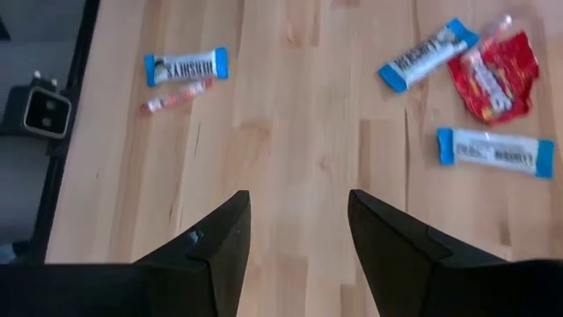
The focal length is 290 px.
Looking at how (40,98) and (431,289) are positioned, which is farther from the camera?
(40,98)

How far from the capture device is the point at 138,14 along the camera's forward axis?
34.3 cm

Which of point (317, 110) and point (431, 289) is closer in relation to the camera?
point (431, 289)

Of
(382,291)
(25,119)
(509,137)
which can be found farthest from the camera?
(25,119)

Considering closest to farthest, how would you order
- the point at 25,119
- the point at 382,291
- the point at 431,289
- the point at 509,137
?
the point at 431,289 < the point at 382,291 < the point at 509,137 < the point at 25,119

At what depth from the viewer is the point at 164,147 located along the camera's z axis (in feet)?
1.002

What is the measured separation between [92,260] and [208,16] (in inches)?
11.51

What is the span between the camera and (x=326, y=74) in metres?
0.298

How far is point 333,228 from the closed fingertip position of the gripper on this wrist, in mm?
171

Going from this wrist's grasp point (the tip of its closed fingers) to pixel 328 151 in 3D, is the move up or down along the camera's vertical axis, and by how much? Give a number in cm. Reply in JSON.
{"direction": "up", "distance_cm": 2.3}

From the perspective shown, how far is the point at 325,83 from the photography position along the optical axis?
296 millimetres

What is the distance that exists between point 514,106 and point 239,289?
0.295 metres

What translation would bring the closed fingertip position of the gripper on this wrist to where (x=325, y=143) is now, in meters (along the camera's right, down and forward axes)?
(0.036, -0.030, 0.175)

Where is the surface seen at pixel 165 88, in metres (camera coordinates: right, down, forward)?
(-0.125, -0.075, 0.317)

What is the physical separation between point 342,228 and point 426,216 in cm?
7.6

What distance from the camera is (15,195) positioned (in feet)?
1.031

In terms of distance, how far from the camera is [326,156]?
28.1cm

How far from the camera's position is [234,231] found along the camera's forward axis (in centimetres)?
7.7

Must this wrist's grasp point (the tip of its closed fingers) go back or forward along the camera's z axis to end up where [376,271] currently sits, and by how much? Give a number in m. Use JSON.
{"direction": "back", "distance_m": 0.024}

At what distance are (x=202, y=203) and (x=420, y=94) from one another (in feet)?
0.791

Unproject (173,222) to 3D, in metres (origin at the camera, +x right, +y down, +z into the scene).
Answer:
(-0.106, 0.067, 0.288)

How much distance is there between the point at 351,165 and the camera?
27.7 centimetres

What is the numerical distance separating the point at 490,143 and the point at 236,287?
26.8 centimetres

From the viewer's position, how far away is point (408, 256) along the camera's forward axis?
2.67 inches

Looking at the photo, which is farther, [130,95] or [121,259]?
[130,95]

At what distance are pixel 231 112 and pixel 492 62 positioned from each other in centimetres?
25.9

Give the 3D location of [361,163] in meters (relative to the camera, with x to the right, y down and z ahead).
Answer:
(0.079, 0.007, 0.276)
